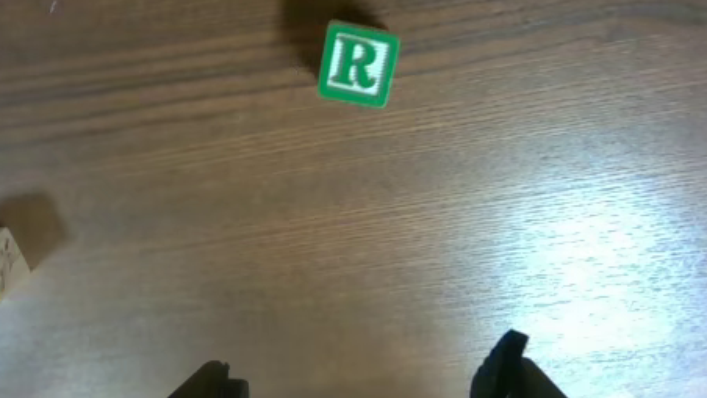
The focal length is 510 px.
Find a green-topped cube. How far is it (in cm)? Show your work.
Location: (362, 49)
Edge pixels: (350, 103), (365, 29)
Apparent span = sqrt((365 - 350)**2 + (103 - 29)**2) = 76 px
True span ~ 3.1 cm
Depth = focal length * true span / apparent span = 510 * 3.1 / 76 = 20.8 cm
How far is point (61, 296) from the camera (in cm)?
29.3
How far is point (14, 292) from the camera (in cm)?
29.1
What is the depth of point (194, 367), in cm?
31.3
